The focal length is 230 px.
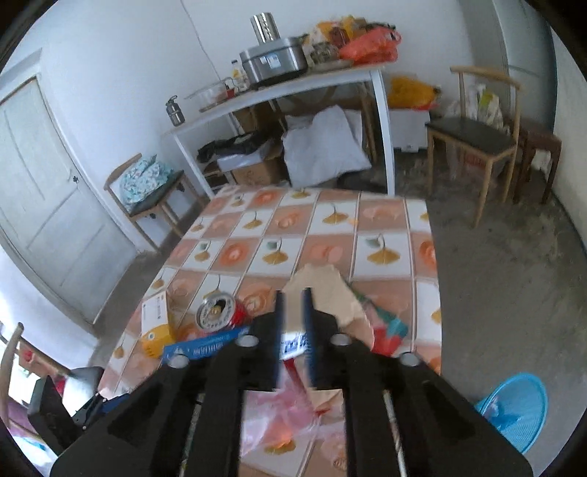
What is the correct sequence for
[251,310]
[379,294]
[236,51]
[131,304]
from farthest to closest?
[236,51] → [131,304] → [251,310] → [379,294]

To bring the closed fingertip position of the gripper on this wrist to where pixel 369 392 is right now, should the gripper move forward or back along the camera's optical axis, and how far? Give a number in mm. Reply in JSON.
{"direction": "back", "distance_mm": 79}

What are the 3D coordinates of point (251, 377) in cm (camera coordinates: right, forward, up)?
(-1.4, 6.6, -4.6)

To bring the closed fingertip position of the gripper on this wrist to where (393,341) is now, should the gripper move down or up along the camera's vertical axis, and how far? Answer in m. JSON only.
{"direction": "down", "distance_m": 0.081}

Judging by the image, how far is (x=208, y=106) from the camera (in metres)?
1.093

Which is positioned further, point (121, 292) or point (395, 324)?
point (121, 292)

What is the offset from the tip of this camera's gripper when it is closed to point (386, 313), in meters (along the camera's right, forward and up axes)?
(0.117, 0.125, -0.053)

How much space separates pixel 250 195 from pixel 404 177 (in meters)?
1.068

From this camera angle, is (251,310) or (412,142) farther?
(412,142)

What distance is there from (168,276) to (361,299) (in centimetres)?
43.9

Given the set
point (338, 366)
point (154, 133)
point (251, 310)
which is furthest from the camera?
point (154, 133)

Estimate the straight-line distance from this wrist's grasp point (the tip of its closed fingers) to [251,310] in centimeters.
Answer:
24.5

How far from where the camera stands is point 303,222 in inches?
18.56

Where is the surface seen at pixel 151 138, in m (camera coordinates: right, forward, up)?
(-1.150, 1.456, 0.850)

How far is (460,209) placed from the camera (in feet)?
3.075

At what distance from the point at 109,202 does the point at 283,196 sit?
159.7 cm

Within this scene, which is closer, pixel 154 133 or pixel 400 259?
pixel 400 259

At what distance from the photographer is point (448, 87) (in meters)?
1.257

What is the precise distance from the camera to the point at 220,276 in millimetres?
434

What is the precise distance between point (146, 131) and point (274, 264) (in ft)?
5.873

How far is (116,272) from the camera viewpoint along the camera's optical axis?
147.5 centimetres

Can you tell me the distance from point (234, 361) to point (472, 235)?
45.12 inches

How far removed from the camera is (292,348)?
213mm

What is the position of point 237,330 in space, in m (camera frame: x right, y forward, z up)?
(-0.062, 0.239, -0.101)

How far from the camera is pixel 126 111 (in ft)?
3.951

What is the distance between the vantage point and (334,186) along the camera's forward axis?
54.41 inches

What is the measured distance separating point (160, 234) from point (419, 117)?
216.6cm
